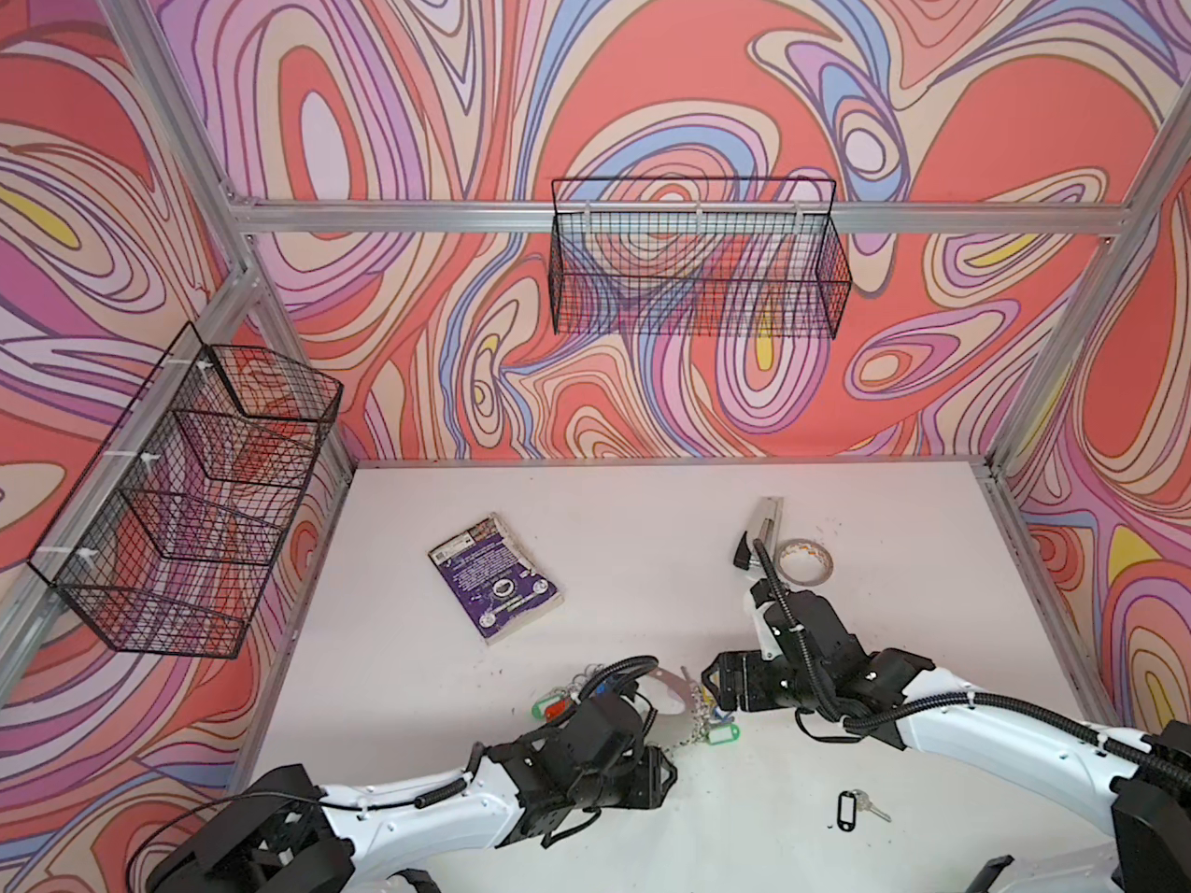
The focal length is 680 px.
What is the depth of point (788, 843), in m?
0.827
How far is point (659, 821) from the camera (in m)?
0.850
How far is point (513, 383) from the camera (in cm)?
115.7
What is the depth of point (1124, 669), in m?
0.975
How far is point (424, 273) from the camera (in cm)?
100.5
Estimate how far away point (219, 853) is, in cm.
44.1
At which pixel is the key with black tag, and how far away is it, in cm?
(849, 802), 85.6 cm
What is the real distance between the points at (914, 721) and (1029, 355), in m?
0.817
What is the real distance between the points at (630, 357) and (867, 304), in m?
0.378
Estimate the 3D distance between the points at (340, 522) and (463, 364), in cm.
34.3
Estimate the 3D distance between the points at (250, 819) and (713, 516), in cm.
82.8
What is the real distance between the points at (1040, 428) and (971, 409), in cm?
11.6
